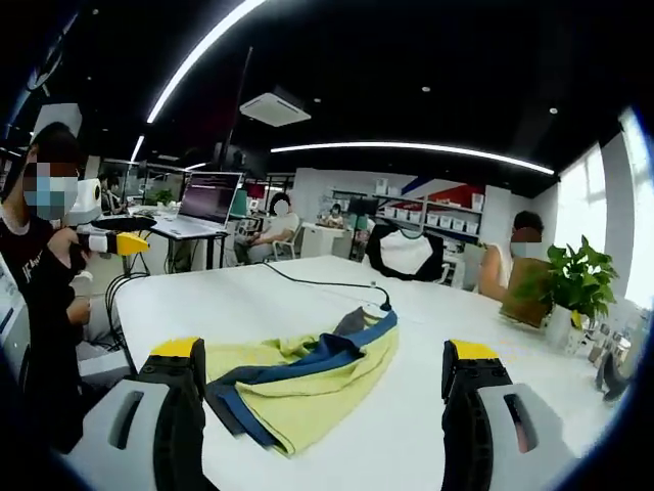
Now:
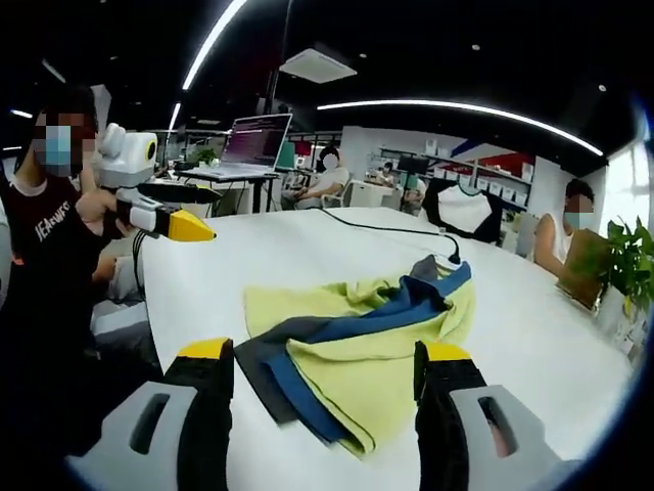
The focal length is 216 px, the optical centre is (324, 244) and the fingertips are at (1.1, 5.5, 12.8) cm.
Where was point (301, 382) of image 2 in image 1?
[246, 409]
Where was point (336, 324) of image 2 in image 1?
[271, 371]
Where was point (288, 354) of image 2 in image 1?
[237, 391]
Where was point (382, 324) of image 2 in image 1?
[305, 370]
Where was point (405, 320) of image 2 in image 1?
[323, 367]
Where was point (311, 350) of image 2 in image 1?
[252, 389]
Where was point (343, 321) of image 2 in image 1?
[276, 369]
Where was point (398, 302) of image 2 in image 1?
[318, 353]
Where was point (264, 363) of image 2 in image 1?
[220, 397]
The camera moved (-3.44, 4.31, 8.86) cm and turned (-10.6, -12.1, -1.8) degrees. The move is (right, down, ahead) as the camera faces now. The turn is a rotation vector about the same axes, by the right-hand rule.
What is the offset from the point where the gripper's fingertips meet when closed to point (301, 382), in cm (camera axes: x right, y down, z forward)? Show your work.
Same point in image 1: (246, 409)
Lens distortion: too large to triangulate
Depth by eye ≈ 14.6 cm
Right of the camera ≈ -1.8 cm
Down from the camera ≈ 10.9 cm
From the fingertips = (right, down, depth) − fingertips = (-1.8, 10.9, 14.6) − (1.1, 5.5, 12.8) = (-2.9, 5.4, 1.8) cm
Between the fingers? no
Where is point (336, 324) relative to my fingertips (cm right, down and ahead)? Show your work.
Same point in image 1: (271, 371)
Lens distortion: too large to triangulate
Depth by eye ≈ 20.2 cm
Right of the camera ≈ 1.2 cm
Down from the camera ≈ 7.8 cm
From the fingertips = (right, down, depth) − fingertips = (1.2, 7.8, 20.2) − (1.1, 5.5, 12.8) = (0.1, 2.3, 7.4) cm
Between the fingers? no
